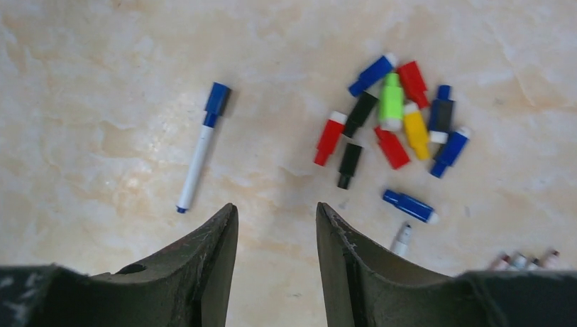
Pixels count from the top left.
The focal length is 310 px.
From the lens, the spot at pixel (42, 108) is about 25.3 centimeters away.
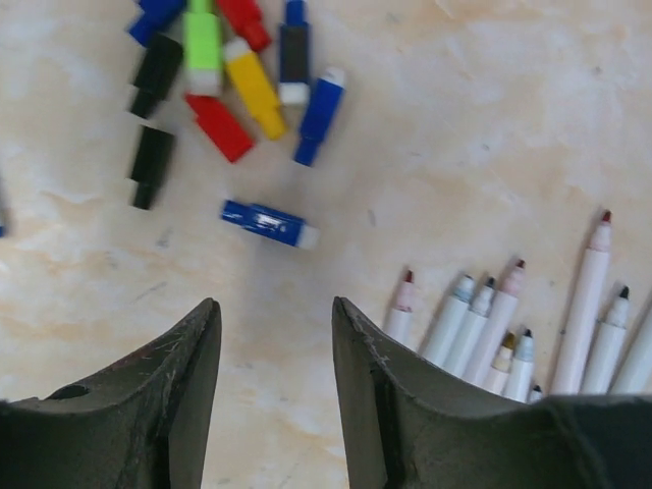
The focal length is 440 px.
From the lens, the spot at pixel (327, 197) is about 19.1 centimeters away.
